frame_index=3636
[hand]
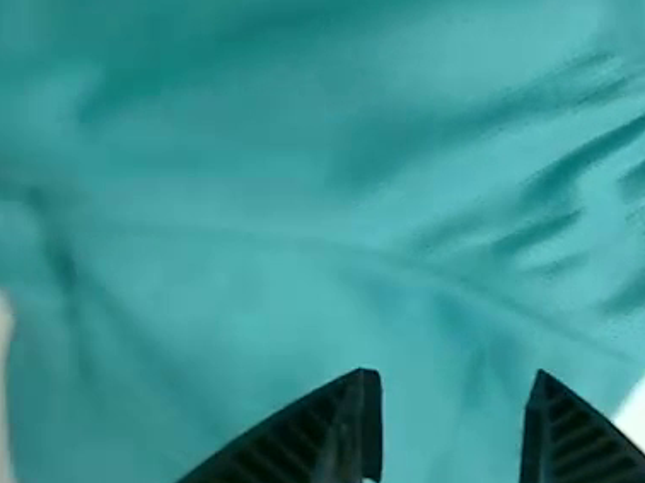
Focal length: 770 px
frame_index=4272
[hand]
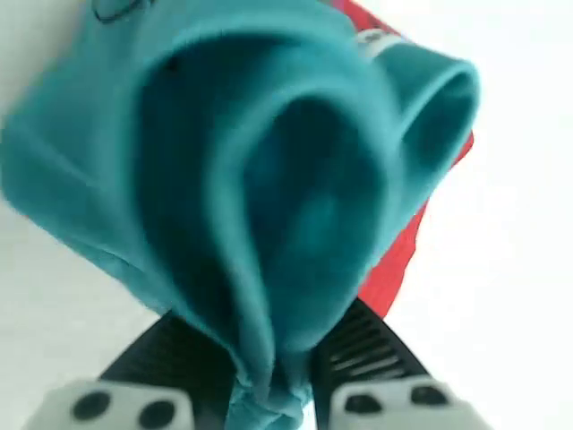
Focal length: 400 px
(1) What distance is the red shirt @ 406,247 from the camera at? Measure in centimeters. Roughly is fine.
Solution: 23 cm
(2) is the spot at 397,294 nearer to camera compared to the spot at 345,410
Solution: no
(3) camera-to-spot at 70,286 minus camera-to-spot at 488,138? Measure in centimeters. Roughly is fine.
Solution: -5 cm
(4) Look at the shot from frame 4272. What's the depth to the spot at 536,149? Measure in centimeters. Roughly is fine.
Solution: 25 cm
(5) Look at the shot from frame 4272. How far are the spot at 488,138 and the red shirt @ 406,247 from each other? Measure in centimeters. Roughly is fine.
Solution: 8 cm
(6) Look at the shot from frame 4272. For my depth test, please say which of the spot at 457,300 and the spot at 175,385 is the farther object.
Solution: the spot at 457,300
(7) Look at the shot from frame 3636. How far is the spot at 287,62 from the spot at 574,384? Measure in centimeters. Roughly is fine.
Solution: 10 cm
